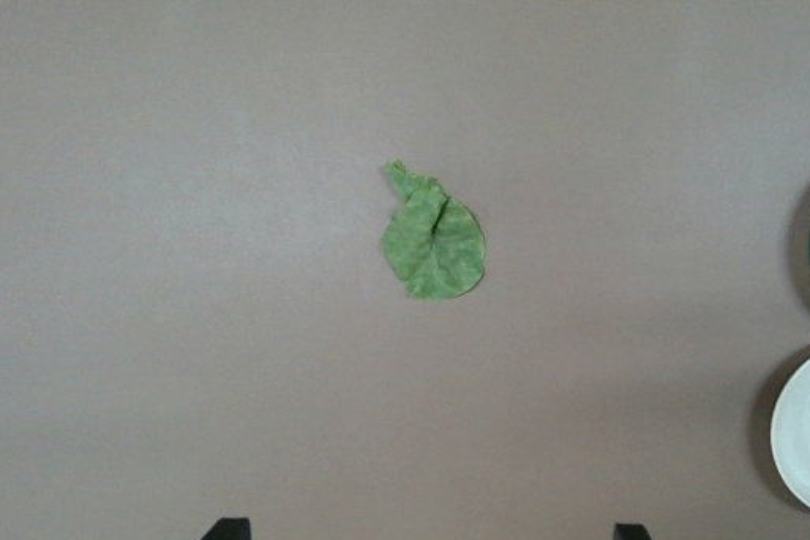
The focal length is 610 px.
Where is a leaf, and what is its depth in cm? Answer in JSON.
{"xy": [433, 240], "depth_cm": 63.5}
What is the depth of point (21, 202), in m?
0.643
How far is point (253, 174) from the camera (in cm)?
63.4
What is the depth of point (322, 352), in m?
0.656
